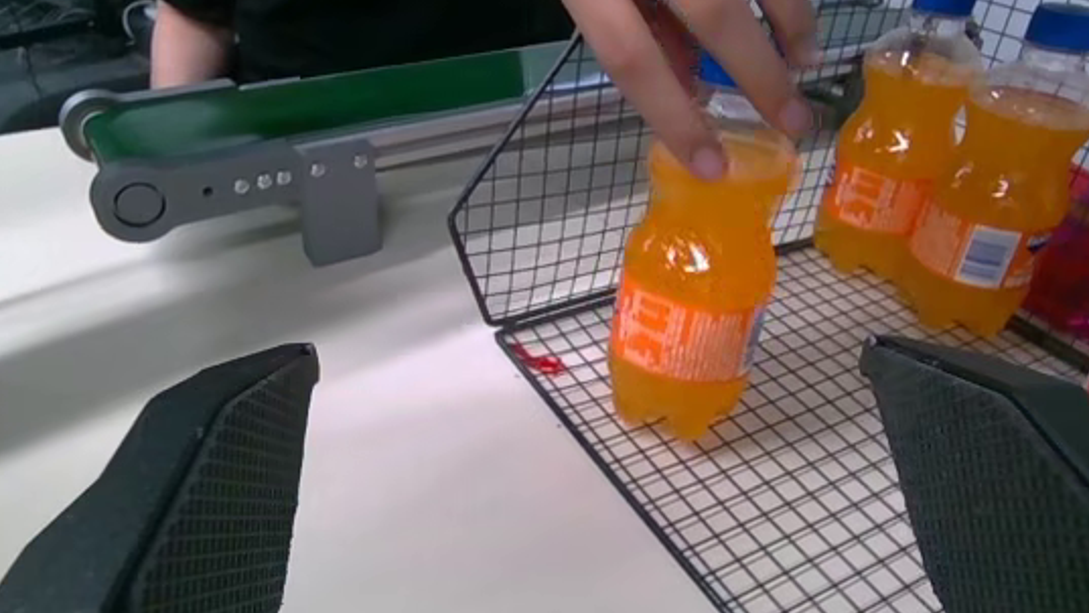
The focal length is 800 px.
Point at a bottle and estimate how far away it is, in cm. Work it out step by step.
Location: (690, 315)
Endpoints: (631, 232), (775, 268)
Apparent span = sqrt((775 - 631)**2 + (268 - 232)**2) = 148 px
True span ~ 5.8 cm
Depth = focal length * true span / apparent span = 800 * 5.8 / 148 = 31.4 cm
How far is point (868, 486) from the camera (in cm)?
34.9
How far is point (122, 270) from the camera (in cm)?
47.2
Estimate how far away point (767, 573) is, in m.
0.31
